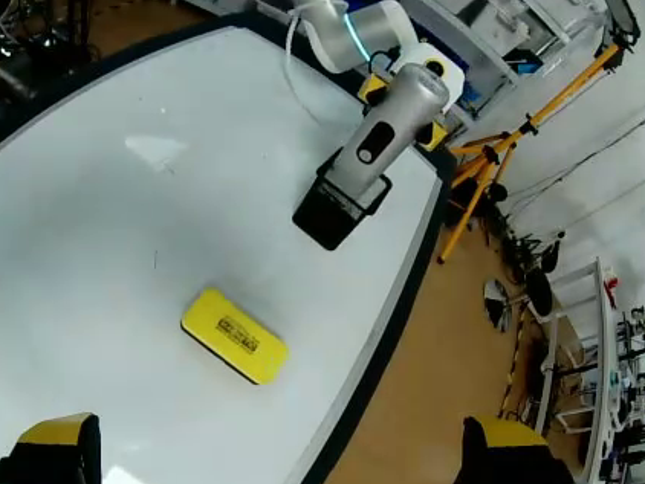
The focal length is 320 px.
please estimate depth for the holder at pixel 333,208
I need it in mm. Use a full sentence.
In camera coordinates, the holder at pixel 333,208 has a depth of 375 millimeters.
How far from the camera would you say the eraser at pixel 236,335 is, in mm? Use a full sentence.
The distance from the camera to the eraser at pixel 236,335 is 299 millimeters.
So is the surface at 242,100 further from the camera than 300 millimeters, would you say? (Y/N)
Y
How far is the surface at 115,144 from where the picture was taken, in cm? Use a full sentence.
The surface at 115,144 appears at a camera distance of 35.4 centimeters.
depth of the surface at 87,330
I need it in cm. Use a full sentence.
Seen from the camera, the surface at 87,330 lies at a depth of 25.0 centimeters.
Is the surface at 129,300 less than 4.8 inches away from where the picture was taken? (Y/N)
N
